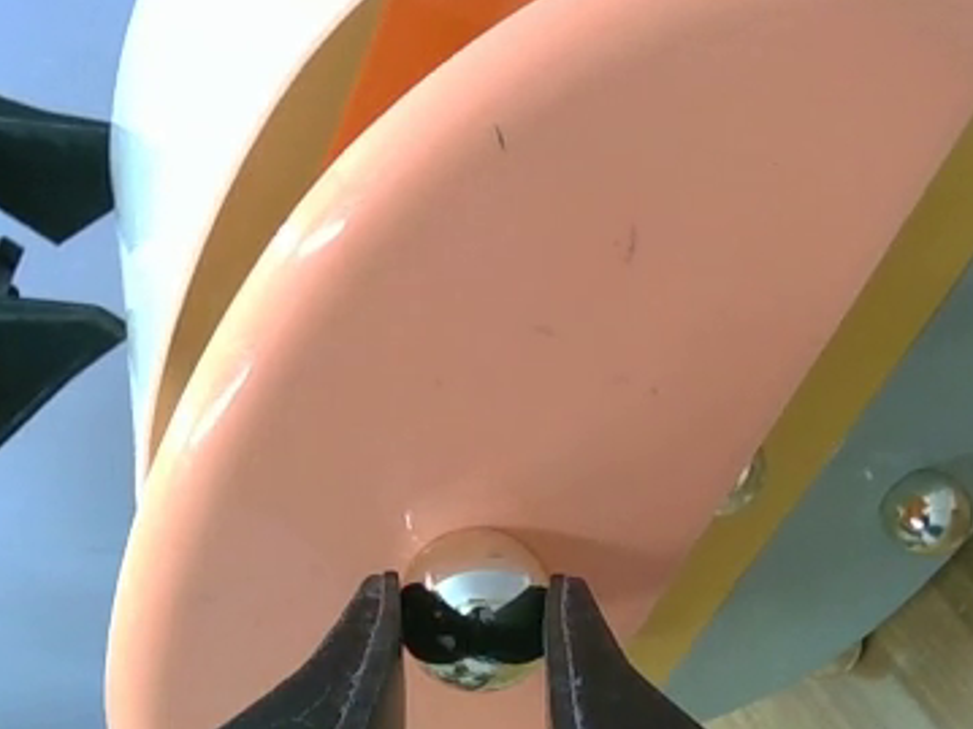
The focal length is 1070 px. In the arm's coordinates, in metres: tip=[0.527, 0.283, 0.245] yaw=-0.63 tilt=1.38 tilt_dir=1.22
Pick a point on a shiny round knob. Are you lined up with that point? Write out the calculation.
Shiny round knob: pixel (930, 513)
Going straight down, the gripper lands at: (481, 598)
Error right in the picture ≈ -0.041 m, after correcting for the viewing angle (in raw pixels, the point is right of the landing spot)
Error up in the picture ≈ 0.053 m
Picture right, in the arm's axes = (cos(yaw), sin(yaw)) = (cos(-0.63), sin(-0.63)) = (0.808, -0.589)
Picture up, in the arm's axes = (-sin(yaw), cos(yaw)) = (0.589, 0.808)
Move = error right × picture right + error up × picture up = -0.041 × (0.808, -0.589) + 0.053 × (0.589, 0.808) = (-0.002, 0.067) m
New position = tip + move = (0.527, 0.283) + (-0.002, 0.067) = (0.525, 0.350) m
Distance to move = √((-0.002)² + 0.067²) = 0.067 m
Lined up (within 0.02 m)? 0.067 ≥ 0.02, so no
